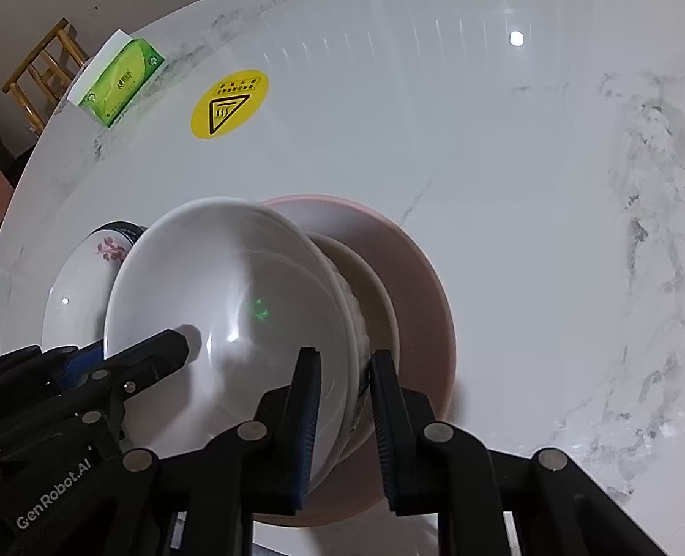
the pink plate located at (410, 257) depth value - 14.8 cm
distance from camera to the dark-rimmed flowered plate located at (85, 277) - 30.7 cm
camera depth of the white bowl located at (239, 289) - 17.2 cm
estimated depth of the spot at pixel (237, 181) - 30.8 cm
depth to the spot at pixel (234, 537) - 5.1 cm
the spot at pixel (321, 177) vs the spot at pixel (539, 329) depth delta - 8.4 cm
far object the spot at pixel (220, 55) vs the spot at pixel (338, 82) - The spot at pixel (220, 55)
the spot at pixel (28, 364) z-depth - 12.2 cm
